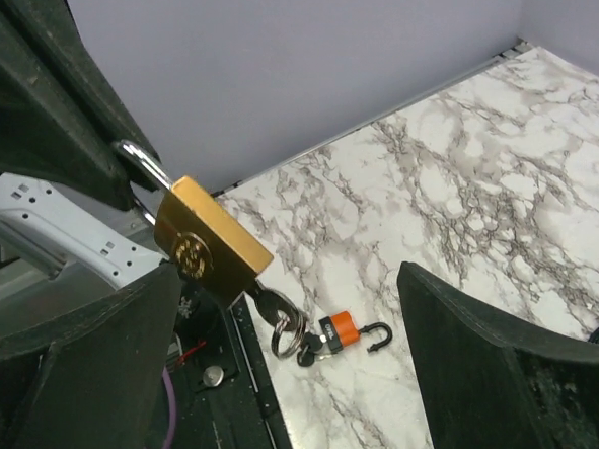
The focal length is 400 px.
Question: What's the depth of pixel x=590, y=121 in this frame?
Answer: 62.9 centimeters

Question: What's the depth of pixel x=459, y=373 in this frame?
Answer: 9.0 centimeters

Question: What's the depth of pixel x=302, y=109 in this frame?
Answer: 74.7 centimeters

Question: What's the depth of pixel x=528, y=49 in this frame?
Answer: 77.7 centimeters

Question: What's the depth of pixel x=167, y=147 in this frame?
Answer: 70.1 centimeters

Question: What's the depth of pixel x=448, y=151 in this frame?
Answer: 67.3 centimeters

